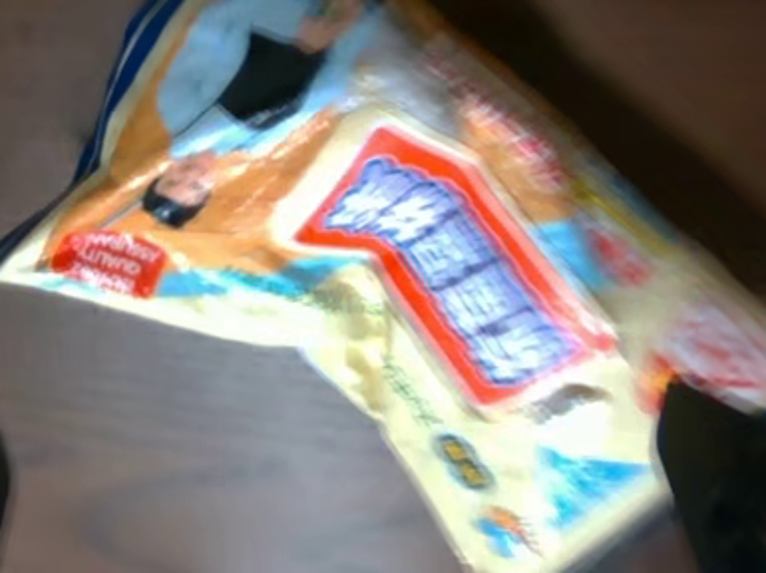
Question: What's the range from the camera to the snack bag @ (341, 201)?
Answer: About 16.1 cm.

Question: how much do we shift the wrist sideways to center the fingers on the snack bag @ (341, 201)
Answer: 0.7 cm to the right.

Question: In the end effector's frame, what's the up/down move from the current aim to the snack bag @ (341, 201)?
Answer: 0.7 cm up.

